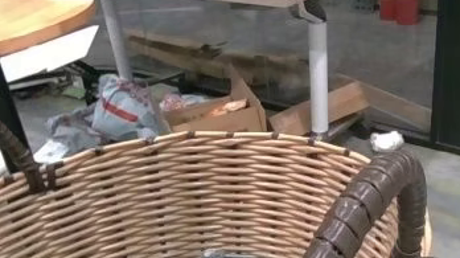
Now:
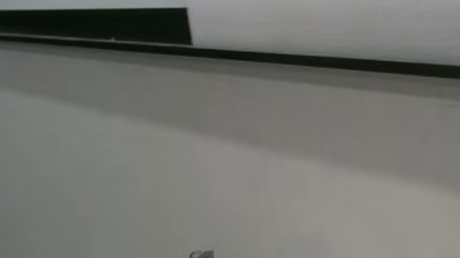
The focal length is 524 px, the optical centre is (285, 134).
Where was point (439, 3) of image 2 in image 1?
out of view
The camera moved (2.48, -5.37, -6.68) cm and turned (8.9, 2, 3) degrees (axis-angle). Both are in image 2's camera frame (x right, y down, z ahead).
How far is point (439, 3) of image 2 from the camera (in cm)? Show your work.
Same point in image 1: out of view, so can't triangulate
Depth: about 42.7 cm
